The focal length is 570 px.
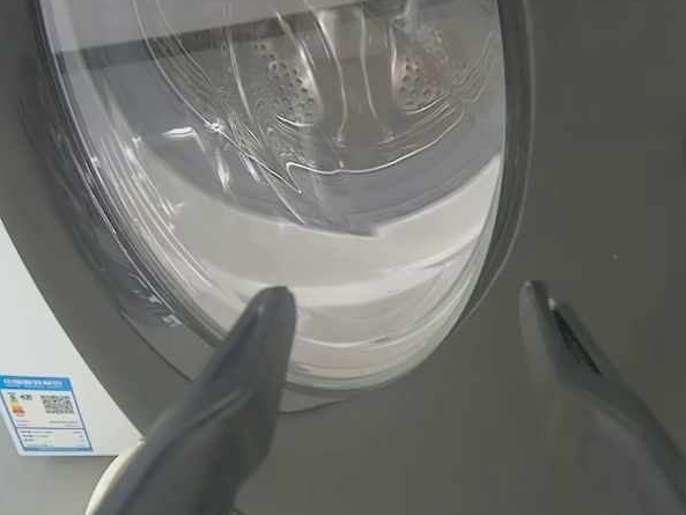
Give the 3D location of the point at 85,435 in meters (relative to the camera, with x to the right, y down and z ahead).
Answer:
(-0.241, 0.168, 0.599)

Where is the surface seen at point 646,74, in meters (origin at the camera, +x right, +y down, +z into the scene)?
(0.063, -0.038, 0.110)

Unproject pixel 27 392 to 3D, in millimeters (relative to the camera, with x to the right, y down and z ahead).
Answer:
(-279, 119, 565)

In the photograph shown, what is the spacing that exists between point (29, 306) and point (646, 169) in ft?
1.651

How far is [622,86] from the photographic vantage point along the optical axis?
0.378ft

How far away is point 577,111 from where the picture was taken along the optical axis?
12.5cm

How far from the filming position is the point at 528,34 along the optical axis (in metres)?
0.126

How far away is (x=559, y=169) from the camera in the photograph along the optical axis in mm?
135

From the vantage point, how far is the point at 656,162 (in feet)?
0.379

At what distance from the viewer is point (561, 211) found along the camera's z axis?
0.455ft

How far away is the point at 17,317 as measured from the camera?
0.512m

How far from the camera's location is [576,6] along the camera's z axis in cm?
11.5

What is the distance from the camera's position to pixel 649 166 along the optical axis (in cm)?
11.7
